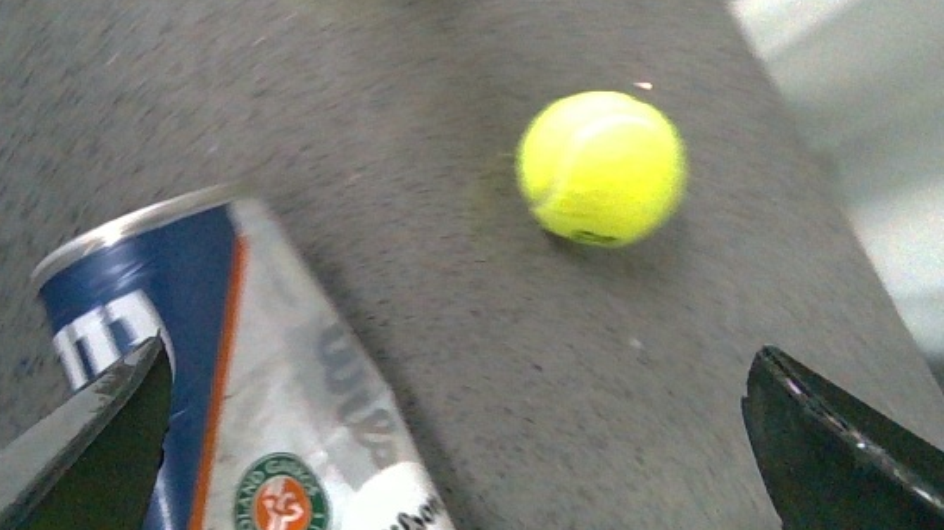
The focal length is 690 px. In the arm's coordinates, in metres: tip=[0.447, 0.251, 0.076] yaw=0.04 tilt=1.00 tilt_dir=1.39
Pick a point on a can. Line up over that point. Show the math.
Can: pixel (297, 503)
Spot straight below the gripper: (290, 439)
Gap right in the picture: about 0.003 m
Gap up in the picture: about -0.016 m
Picture right, in the arm's axes = (cos(yaw), sin(yaw)) = (cos(0.04), sin(0.04)) = (0.999, 0.040)
Picture up, in the arm's axes = (-sin(yaw), cos(yaw)) = (-0.040, 0.999)
Move = gap right * picture right + gap up * picture up = 0.003 * (0.999, 0.040) + (-0.016) * (-0.040, 0.999) = (0.004, -0.016) m
Goal = tip + move = (0.447, 0.251) + (0.004, -0.016) = (0.451, 0.235) m
Length of the move = sqrt(0.004^2 + (-0.016)^2) = 0.016 m
Already lined up (within 0.02 m)? 0.016 < 0.02, so yes
